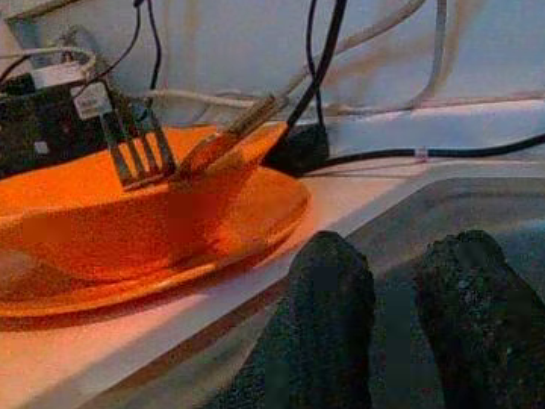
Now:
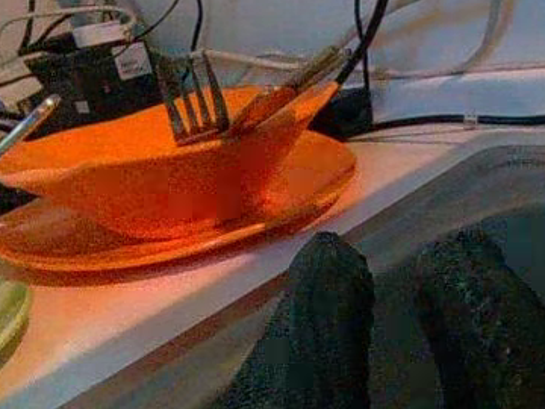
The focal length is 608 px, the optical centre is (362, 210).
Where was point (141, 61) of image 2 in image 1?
[101, 100]
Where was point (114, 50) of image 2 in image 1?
[73, 91]
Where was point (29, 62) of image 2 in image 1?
out of view
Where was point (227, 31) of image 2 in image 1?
[186, 70]
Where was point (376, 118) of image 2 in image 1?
[331, 154]
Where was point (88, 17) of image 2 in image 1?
[48, 58]
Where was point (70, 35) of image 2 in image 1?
[29, 76]
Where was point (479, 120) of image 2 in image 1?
[429, 153]
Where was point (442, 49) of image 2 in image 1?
[392, 85]
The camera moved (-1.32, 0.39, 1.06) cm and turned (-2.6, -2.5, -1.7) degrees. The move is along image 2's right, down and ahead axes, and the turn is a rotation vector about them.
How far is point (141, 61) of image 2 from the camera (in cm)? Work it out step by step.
Same point in image 1: (101, 100)
Lens distortion: small
With the camera's turn undone = (101, 100) rotated by (2.6, 2.5, 1.7) degrees = (133, 66)
Shift in x = 133 - 141 = -8 px, too small to triangulate
Depth ≈ 63.6 cm
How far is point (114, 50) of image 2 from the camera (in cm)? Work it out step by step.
Same point in image 1: (73, 91)
Lens distortion: small
With the camera's turn undone = (73, 91) rotated by (2.6, 2.5, 1.7) degrees = (106, 57)
Shift in x = 106 - 114 = -8 px, too small to triangulate
Depth ≈ 61.7 cm
